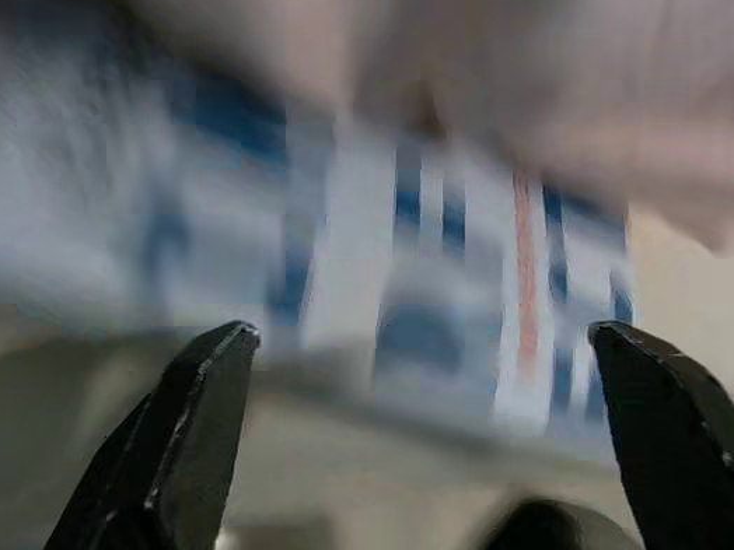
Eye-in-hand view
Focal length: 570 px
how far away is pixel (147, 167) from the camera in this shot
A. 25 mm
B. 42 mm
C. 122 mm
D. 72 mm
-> C. 122 mm
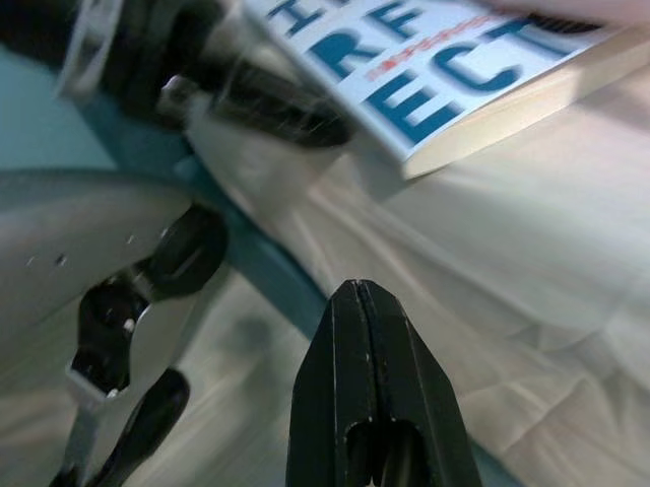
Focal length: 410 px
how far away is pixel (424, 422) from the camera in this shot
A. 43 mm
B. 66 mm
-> B. 66 mm
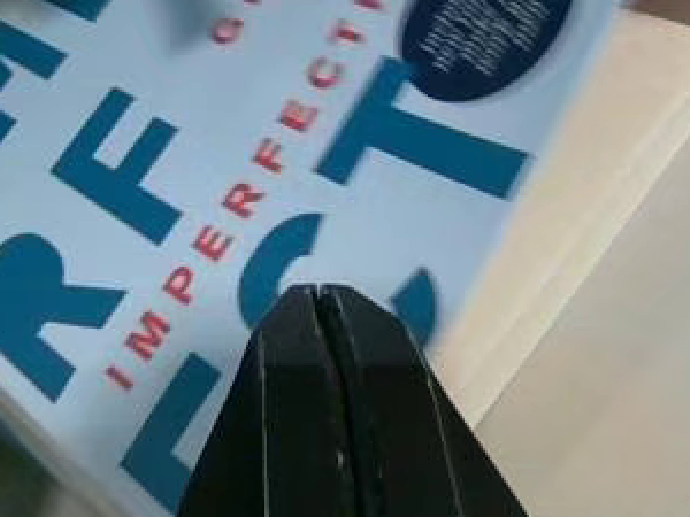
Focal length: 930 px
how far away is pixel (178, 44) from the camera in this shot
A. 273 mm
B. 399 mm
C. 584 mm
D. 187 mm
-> D. 187 mm
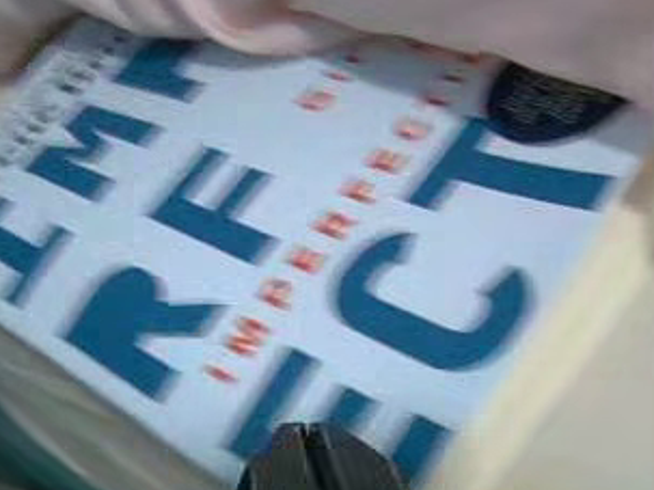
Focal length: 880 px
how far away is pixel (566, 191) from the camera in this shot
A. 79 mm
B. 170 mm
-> B. 170 mm
